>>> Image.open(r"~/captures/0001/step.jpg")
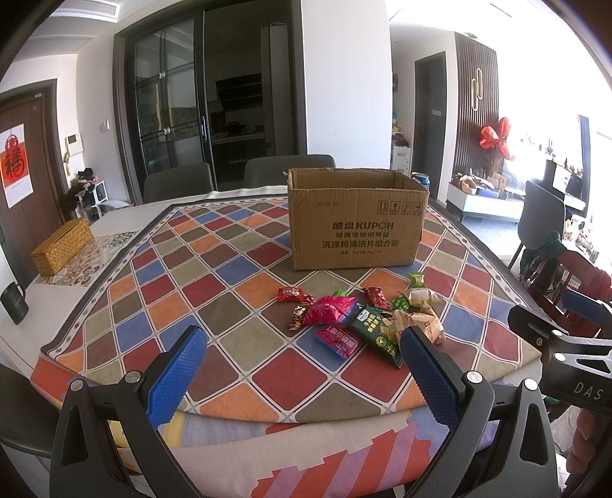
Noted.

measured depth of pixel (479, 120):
175.4 centimetres
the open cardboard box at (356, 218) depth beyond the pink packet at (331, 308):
7.0 centimetres
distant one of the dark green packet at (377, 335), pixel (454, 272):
pixel (454, 272)
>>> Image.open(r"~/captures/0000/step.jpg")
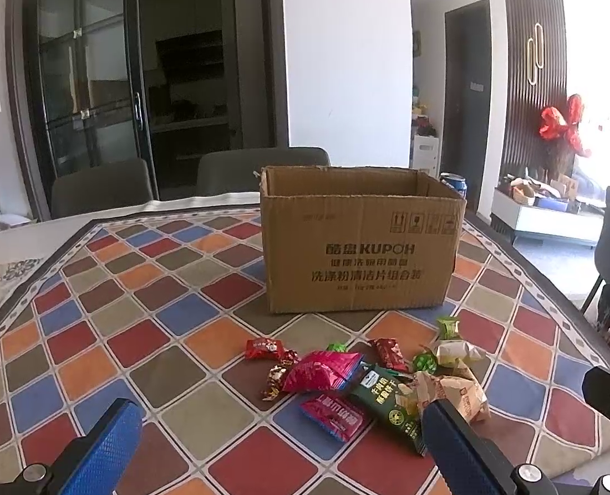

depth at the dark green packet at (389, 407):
25.9 centimetres
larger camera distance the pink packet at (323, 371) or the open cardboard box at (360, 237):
the open cardboard box
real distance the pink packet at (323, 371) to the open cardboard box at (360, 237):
15.5 centimetres
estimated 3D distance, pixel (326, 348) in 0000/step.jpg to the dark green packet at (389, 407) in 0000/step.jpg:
11.5 centimetres
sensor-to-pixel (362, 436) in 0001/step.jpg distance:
18.5 centimetres
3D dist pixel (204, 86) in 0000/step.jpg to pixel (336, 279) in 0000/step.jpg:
361.4 centimetres
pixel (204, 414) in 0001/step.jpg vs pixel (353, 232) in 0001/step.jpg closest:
pixel (204, 414) in 0001/step.jpg
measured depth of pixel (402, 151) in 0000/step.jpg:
163.6 centimetres
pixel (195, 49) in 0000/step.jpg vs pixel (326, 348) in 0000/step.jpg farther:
pixel (195, 49) in 0000/step.jpg
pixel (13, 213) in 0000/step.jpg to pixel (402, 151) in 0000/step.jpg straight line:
230.6 centimetres
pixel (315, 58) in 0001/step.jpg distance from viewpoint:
110.5 centimetres
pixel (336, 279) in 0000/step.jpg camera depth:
39.2 centimetres
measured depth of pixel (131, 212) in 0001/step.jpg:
81.4 centimetres
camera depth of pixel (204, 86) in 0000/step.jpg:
331.8 centimetres
